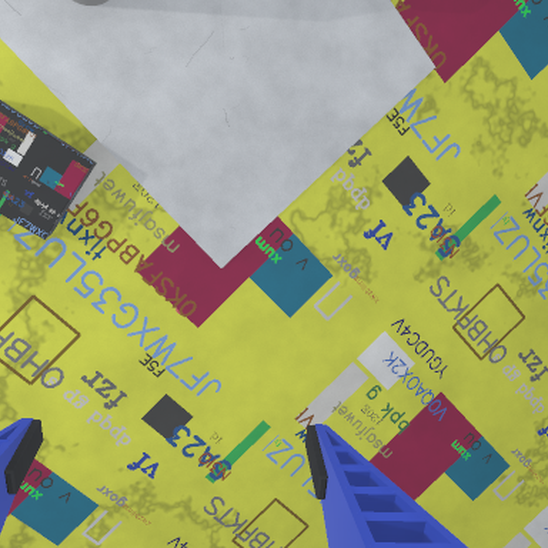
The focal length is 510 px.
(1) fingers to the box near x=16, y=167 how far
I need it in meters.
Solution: 0.269m
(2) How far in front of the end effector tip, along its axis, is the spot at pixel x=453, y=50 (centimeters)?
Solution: 33.1cm
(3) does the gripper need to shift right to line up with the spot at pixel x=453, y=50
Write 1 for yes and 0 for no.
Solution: 1
